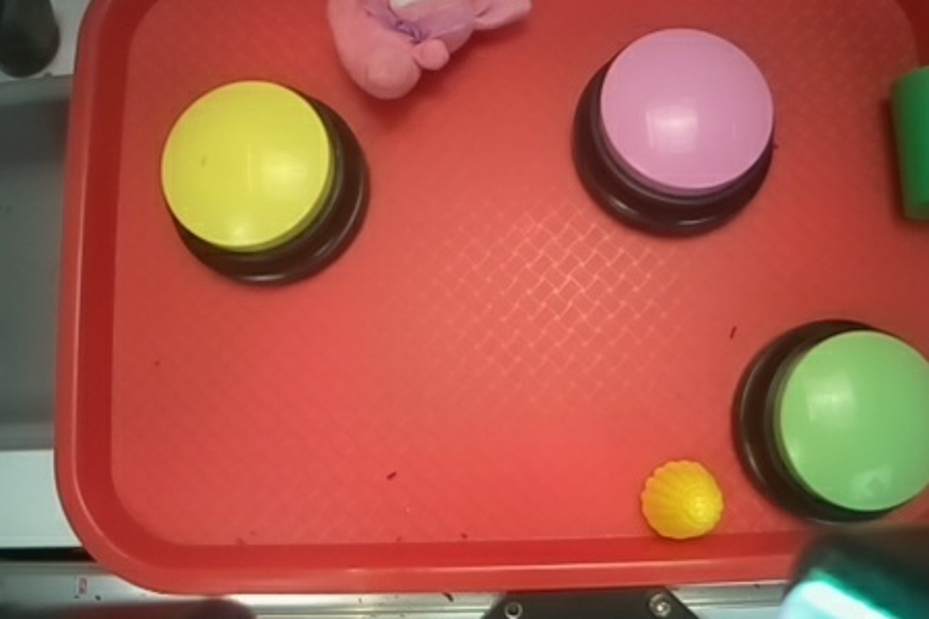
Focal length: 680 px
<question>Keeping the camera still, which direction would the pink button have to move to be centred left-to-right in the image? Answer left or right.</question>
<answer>left</answer>
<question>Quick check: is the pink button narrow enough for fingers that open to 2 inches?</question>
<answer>no</answer>
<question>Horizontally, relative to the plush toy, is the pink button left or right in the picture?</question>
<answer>right</answer>
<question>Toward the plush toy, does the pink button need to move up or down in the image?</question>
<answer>up</answer>
